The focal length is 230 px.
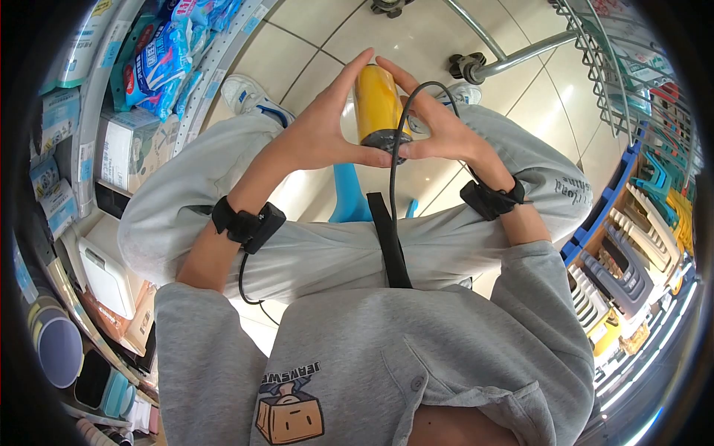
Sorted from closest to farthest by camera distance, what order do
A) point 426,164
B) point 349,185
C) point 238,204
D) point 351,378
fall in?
point 351,378 → point 238,204 → point 349,185 → point 426,164

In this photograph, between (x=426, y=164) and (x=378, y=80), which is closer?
(x=378, y=80)

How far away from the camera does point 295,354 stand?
191mm

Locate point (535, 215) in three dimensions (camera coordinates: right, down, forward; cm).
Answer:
(25.4, -1.6, 26.7)

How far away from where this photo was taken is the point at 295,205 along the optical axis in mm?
736

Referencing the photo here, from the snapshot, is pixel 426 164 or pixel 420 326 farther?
pixel 426 164

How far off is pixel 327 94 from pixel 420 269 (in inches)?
12.07

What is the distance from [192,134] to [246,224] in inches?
17.99

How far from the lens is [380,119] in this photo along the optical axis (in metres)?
0.217

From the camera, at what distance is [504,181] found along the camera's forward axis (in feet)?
0.835

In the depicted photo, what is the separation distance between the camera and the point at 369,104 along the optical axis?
0.750 ft

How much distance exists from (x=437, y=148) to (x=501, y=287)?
229 mm

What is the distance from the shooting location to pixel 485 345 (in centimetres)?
18.2

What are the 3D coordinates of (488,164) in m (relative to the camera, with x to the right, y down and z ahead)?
(0.157, -0.076, 0.248)

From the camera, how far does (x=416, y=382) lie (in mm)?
154

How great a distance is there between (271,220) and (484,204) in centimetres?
30.4

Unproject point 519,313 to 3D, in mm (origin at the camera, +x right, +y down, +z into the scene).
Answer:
(201, 112, 227)

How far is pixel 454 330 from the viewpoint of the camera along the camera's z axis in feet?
0.668

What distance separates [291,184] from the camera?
72.2 cm

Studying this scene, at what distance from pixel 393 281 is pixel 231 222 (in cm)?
25.0

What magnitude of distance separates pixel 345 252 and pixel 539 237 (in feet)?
1.014

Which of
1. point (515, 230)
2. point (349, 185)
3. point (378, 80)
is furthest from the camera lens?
point (349, 185)

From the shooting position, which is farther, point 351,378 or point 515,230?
point 515,230
